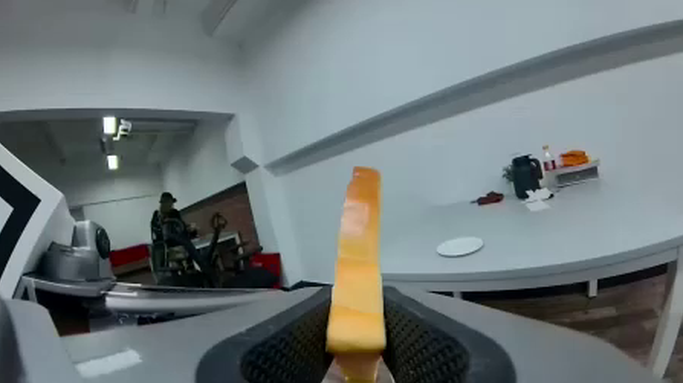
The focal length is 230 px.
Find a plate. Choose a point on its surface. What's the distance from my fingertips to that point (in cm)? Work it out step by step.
Where the fingertips would meet: pixel (345, 277), depth ≈ 10.7 cm
Plate: pixel (460, 249), depth ≈ 67.9 cm
Ahead = object depth - fingertip depth = 67.9 - 10.7 = 57.2 cm
Right of the fingertips ≈ 32.9 cm
Down from the fingertips ≈ 20.4 cm
Total distance = sqrt(ahead^2 + right^2 + down^2) = sqrt(57.2^2 + 32.9^2 + 20.4^2) = 69.1 cm
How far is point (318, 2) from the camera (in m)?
1.757
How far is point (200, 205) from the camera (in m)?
3.898
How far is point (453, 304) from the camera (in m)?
0.089
